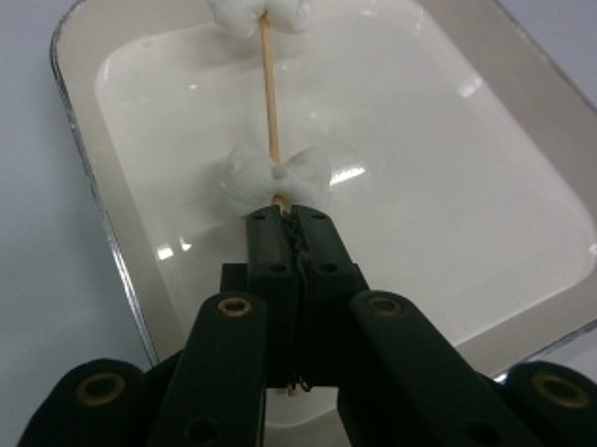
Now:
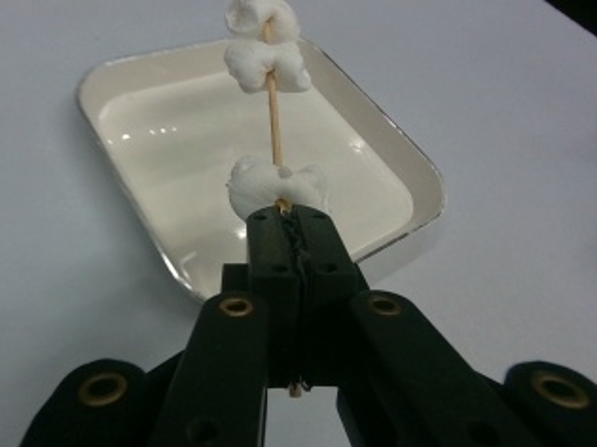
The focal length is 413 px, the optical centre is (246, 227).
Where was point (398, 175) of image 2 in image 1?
[571, 177]
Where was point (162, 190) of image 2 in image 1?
[178, 197]
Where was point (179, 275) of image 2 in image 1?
hidden
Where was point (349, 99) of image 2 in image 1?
[495, 42]
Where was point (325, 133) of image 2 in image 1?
[446, 100]
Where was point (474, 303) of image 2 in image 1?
out of view
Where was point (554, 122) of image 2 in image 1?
out of view
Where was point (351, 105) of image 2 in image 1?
[497, 52]
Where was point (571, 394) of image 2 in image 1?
on the gripper
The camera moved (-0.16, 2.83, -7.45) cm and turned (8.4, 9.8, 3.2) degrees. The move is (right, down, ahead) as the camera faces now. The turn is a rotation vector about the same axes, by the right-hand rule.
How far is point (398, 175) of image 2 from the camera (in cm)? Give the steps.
Match in image 1: (571, 177)
Lens distortion: small
Without the rotation = (571, 177) rotated by (-8.4, -9.8, -3.2) degrees = (466, 226)
Disparity in x = 466 - 398 = 68 px
Pixels from centre = 466 - 246 = 220 px
Depth = (focal length * move right - pixels from centre * move ahead) / disparity = (413 * (-0.16) - 220 * (-7.45)) / 68 = (-66.08 - (-1639)) / 68 = 1572.92 / 68 = 23.1 cm
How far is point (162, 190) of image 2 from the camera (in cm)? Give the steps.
Match in image 1: (178, 197)
Lens distortion: small
Without the rotation = (178, 197) rotated by (-8.4, -9.8, -3.2) degrees = (102, 264)
Disparity in y = 264 - 190 = 74 px
Pixels from centre = 264 - 227 = 37 px
Depth = (focal length * move down - pixels from centre * move ahead) / disparity = (413 * 2.83 - 37 * (-7.45)) / 74 = (1168.79 - (-275.65)) / 74 = 1444.44 / 74 = 19.5 cm
